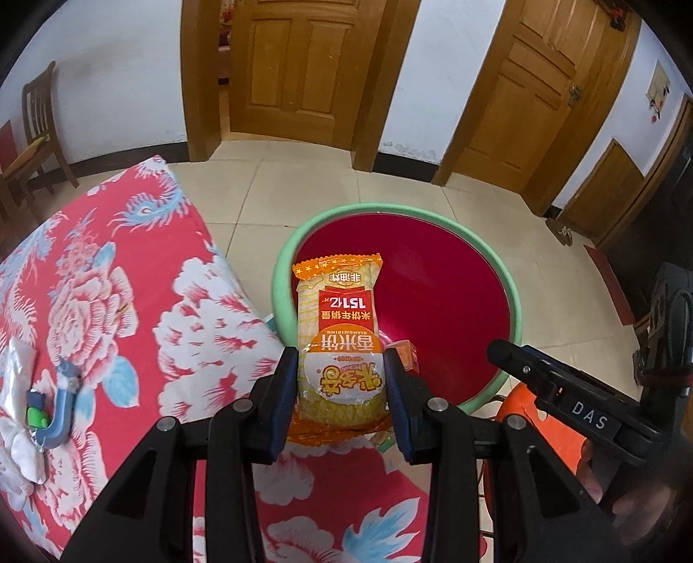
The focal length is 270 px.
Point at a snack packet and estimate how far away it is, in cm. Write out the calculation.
Position in the image: (340, 354)
Endpoints: (299, 351), (380, 347)
Apparent size = √((380 - 299)² + (351 - 347)²) = 81 px
Physical size ≈ 3.5 cm
Distance from the camera = focal length × physical size / apparent size = 270 × 3.5 / 81 = 11.7 cm
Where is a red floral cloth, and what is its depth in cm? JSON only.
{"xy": [121, 286], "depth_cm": 16.3}
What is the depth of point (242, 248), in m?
0.902
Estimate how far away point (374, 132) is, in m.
1.121
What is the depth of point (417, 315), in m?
0.417
